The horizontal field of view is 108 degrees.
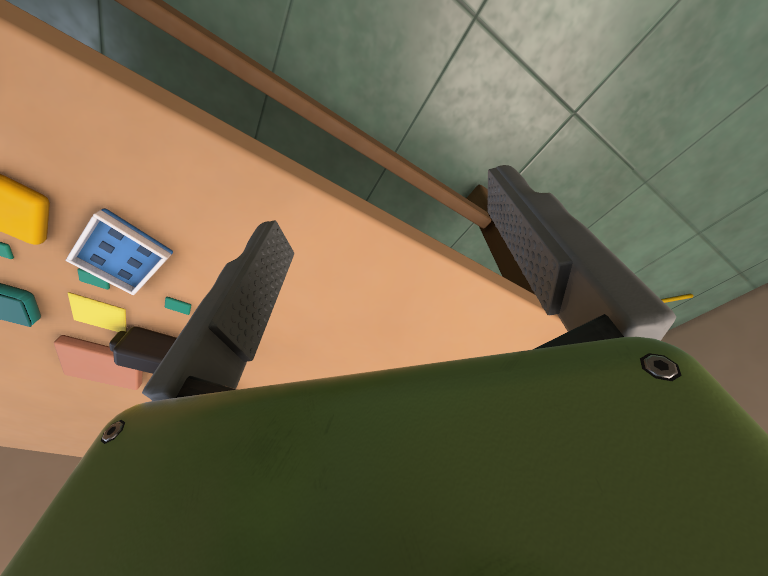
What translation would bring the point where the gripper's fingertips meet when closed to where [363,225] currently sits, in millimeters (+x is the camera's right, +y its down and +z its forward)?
(-26, -49, 241)

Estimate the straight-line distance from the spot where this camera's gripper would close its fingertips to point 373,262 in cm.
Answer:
28.5

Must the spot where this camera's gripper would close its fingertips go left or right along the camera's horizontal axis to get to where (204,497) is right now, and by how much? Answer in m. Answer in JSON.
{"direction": "left", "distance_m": 0.025}

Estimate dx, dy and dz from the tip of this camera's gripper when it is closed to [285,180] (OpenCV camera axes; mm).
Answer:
(-118, -94, 199)

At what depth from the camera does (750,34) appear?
805 millimetres

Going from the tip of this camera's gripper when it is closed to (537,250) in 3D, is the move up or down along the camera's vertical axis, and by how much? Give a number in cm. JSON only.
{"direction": "down", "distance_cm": 2.5}

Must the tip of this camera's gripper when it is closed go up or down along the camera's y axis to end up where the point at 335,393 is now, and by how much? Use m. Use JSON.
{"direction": "down", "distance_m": 0.055}

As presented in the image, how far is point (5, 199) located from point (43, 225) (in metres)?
0.04

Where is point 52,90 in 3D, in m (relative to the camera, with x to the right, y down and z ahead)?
(-0.331, -0.197, 0.280)

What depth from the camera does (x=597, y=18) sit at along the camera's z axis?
0.78m

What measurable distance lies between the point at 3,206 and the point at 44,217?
3.4 centimetres

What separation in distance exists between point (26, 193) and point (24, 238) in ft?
0.25

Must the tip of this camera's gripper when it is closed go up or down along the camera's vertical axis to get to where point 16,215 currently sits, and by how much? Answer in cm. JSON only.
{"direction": "up", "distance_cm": 5.4}

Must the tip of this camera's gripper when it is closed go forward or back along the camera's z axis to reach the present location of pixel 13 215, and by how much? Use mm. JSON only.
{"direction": "forward", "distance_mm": 208}

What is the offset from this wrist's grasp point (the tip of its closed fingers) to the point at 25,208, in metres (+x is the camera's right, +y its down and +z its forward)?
(-0.438, -0.061, 0.202)

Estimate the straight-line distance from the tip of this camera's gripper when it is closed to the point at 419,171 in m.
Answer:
0.75

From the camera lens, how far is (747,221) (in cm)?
121.4

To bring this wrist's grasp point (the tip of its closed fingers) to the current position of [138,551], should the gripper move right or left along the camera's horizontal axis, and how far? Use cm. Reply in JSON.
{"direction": "left", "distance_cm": 3.2}

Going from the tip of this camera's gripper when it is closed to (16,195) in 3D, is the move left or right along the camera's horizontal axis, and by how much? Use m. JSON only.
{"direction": "left", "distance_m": 0.436}

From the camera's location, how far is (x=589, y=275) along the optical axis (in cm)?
6.9
